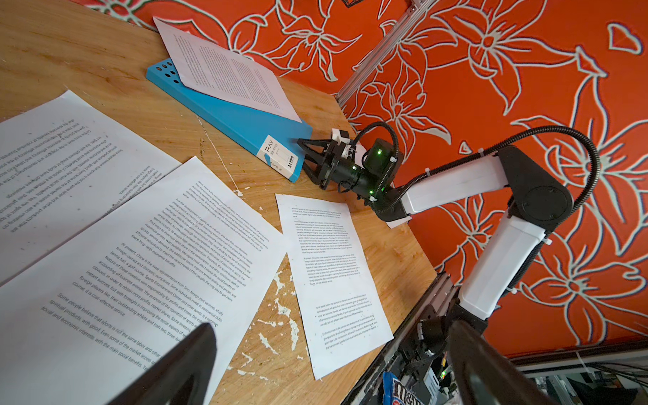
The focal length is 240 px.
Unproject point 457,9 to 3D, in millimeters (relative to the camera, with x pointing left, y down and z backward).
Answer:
(-404, -544, -700)

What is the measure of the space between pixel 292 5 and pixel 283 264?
0.59 meters

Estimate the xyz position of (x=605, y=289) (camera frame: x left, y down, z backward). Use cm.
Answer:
(-69.1, 20.1, -57.1)

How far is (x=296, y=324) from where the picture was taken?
37.5 centimetres

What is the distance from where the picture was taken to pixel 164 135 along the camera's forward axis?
387 mm

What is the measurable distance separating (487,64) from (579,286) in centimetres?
60.8

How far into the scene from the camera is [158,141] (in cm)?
37.6

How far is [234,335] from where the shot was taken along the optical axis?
313 millimetres

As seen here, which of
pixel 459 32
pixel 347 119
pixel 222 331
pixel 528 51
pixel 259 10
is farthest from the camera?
pixel 347 119

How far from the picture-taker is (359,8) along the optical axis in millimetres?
687

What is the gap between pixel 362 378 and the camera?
1.343ft

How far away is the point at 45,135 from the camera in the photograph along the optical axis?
28.8 cm

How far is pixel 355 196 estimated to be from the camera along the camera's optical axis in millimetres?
666

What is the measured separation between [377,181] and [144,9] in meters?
0.56

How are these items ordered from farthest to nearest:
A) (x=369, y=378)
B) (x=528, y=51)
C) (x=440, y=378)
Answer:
(x=528, y=51) > (x=440, y=378) > (x=369, y=378)

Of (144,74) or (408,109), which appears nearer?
(144,74)

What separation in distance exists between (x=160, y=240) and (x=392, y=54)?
882 millimetres

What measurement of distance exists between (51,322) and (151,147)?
224 millimetres

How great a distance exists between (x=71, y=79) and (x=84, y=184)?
0.531ft

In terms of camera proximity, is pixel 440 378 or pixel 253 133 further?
pixel 440 378

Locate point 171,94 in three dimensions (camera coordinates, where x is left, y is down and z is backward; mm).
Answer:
(271, -179, -430)

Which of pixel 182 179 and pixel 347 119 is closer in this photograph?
pixel 182 179

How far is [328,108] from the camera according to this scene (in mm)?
837
